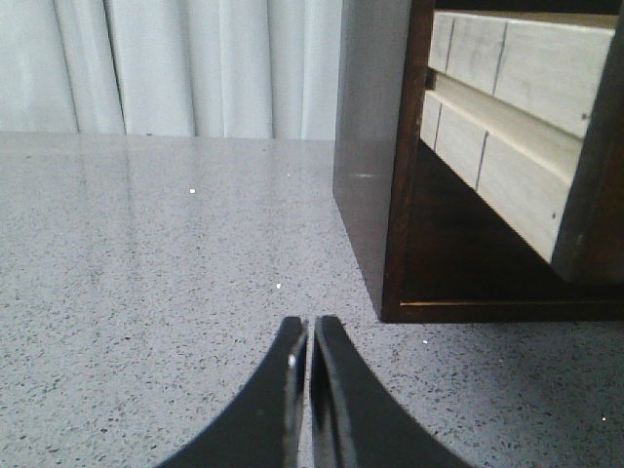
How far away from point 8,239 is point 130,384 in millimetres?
222

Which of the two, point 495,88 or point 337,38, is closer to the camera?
point 495,88

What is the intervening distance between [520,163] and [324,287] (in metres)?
0.201

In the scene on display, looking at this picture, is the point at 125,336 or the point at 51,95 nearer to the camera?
the point at 125,336

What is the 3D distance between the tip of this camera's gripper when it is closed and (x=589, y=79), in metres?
0.096

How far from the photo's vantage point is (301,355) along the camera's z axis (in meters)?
0.093

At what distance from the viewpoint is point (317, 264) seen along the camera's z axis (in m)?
0.364

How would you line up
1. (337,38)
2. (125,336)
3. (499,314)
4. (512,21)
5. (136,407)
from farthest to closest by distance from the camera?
(337,38) → (499,314) → (125,336) → (136,407) → (512,21)

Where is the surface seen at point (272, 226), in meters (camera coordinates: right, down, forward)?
(-0.036, 0.011, 0.430)

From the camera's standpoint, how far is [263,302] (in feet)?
1.028

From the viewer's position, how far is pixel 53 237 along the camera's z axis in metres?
0.395

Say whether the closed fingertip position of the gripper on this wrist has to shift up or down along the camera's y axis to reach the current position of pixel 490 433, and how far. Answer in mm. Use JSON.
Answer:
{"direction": "down", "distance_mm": 66}

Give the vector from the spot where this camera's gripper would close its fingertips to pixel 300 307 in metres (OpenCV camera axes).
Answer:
(-0.007, 0.027, 0.192)

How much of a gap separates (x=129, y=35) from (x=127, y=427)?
0.598m

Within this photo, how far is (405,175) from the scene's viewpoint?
261 mm

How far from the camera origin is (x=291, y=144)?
71.5 cm

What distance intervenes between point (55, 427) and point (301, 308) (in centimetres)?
14.6

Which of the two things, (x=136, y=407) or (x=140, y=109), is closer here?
(x=136, y=407)

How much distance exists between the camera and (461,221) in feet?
0.900

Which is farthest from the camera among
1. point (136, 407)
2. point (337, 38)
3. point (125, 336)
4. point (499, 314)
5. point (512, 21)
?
point (337, 38)

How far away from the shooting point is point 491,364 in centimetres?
26.3

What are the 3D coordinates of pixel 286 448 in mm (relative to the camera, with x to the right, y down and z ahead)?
(-4, 31, 65)

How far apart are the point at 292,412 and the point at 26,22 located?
0.769 m

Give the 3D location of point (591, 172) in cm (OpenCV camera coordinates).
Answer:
(7.0, -1.1, 12.2)

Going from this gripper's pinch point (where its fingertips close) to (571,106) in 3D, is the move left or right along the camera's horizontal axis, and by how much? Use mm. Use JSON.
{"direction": "right", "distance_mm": 68}

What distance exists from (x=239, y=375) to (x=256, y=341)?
2.9 cm

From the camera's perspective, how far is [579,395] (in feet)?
0.798
